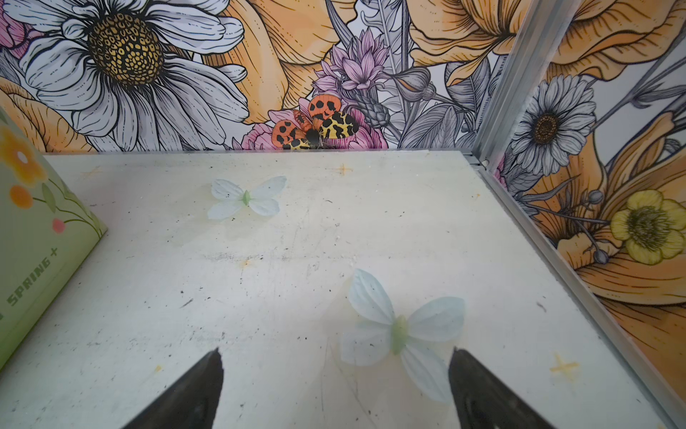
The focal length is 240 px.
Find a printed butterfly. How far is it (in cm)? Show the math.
Pixel: (325, 124)
Edges: (282, 147), (341, 111)
Size in pixels = √((341 − 282)² + (147 − 111)²) = 69 px
True size ≈ 12.2 cm
Depth = focal length × true size / size in pixels = 240 × 12.2 / 69 = 42.4 cm
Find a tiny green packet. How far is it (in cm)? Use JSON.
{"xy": [51, 230], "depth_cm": 20.5}
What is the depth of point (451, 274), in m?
0.238
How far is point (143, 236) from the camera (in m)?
0.272
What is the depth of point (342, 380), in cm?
17.5
